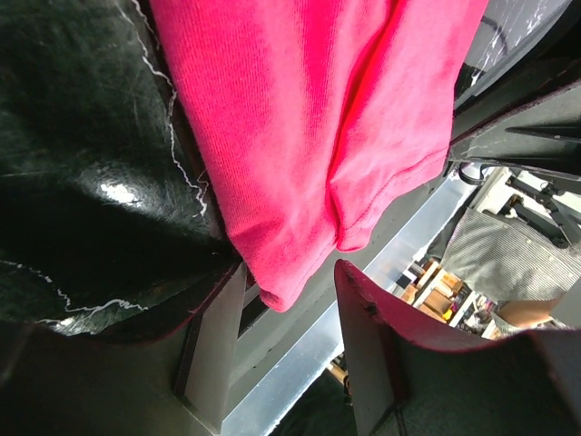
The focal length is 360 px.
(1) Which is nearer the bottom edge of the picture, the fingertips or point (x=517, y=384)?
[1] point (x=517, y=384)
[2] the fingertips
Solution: 1
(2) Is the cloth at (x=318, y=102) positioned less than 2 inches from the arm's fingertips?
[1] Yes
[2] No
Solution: 2
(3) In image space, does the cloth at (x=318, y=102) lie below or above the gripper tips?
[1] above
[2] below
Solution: 1
